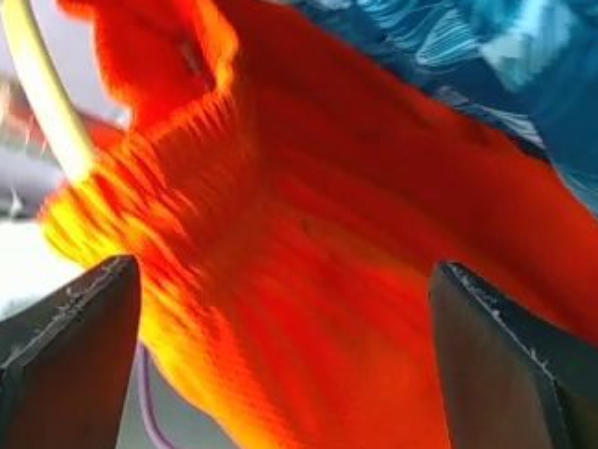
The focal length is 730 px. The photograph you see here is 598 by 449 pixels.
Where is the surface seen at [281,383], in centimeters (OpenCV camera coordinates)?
(-0.5, 4.2, 19.7)

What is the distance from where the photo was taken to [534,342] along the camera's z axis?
3.90 inches

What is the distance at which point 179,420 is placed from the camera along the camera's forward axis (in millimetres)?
653

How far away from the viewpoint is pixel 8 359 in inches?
3.53

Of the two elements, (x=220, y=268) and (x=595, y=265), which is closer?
(x=220, y=268)

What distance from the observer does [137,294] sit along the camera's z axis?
0.146 meters

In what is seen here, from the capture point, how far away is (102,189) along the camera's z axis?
0.601 feet

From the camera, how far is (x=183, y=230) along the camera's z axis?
7.51 inches

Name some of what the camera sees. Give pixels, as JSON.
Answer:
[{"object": "hanger", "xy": [35, 71]}]

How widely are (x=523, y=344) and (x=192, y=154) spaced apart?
0.394 feet

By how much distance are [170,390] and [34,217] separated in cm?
29.0

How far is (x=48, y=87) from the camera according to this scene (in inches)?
8.40

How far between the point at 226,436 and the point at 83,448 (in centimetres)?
52.2

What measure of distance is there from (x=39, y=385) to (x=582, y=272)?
0.328 m

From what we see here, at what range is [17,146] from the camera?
224mm

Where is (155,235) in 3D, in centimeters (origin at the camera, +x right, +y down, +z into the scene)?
(-3.7, 0.3, 18.6)

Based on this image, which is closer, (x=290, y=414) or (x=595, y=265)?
(x=290, y=414)
